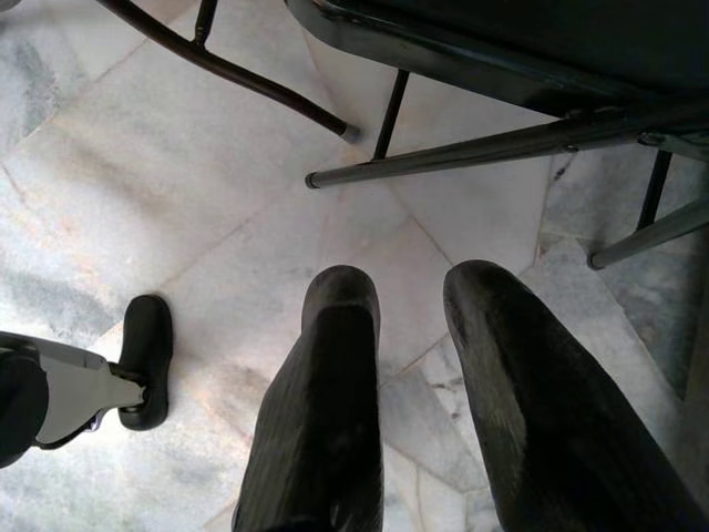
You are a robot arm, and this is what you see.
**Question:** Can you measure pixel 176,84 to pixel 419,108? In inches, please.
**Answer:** Roughly 14.7 inches.

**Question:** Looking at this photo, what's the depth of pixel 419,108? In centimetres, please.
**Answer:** Somewhere near 66.6 centimetres.

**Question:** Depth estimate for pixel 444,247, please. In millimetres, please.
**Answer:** It's about 661 millimetres away.

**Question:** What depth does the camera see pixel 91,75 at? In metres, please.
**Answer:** Around 0.694 metres.

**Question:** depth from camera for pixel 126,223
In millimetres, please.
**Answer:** Looks like 681 millimetres.

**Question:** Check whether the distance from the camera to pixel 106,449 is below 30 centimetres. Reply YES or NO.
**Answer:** NO

